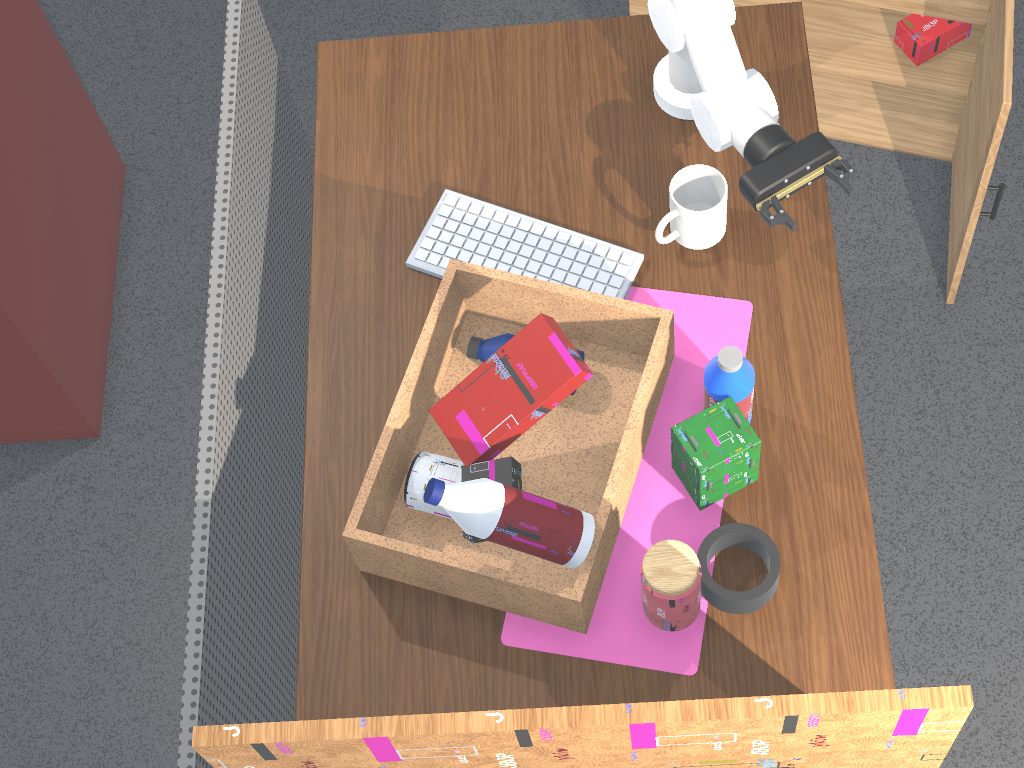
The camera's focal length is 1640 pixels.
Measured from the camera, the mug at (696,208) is 7 ft away.
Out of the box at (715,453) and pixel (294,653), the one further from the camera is pixel (294,653).
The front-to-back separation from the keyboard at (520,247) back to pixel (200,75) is 5 ft.
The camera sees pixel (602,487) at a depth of 7 ft.
